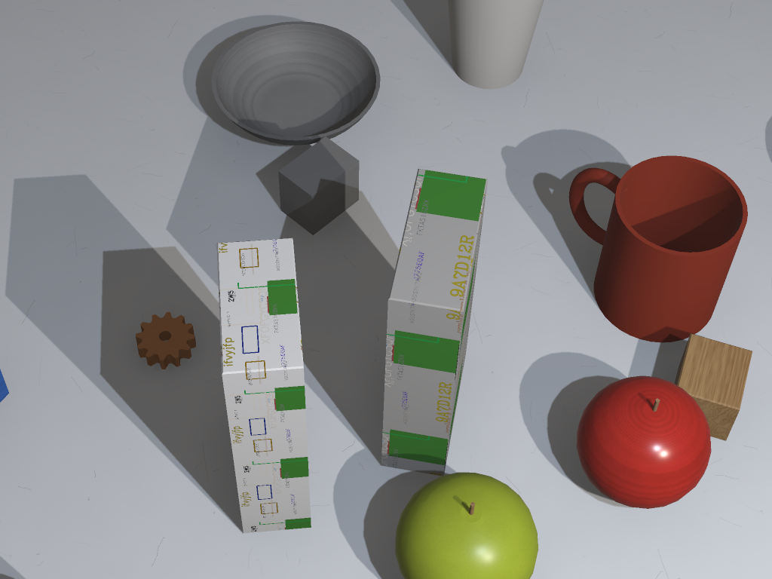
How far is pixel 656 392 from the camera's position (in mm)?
785

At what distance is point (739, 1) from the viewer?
1100 mm

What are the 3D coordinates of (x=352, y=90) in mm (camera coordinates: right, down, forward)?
(-25, -150, 1014)

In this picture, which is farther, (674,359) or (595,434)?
(674,359)

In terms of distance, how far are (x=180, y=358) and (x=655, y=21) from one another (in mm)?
485

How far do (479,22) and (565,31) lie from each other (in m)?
0.13

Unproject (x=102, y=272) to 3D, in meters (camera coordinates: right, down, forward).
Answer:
(-0.194, -0.012, 0.918)

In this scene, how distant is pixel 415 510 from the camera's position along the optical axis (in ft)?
2.44

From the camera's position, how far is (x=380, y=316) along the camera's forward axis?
0.90 metres

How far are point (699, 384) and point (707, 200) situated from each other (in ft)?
0.43

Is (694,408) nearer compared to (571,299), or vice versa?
(694,408)

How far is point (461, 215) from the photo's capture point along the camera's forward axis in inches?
28.62

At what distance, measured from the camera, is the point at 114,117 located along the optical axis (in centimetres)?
100.6

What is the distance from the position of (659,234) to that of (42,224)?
0.43m

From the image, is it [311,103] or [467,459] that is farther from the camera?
[311,103]

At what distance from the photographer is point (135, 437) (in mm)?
841

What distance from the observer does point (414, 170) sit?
98.0cm
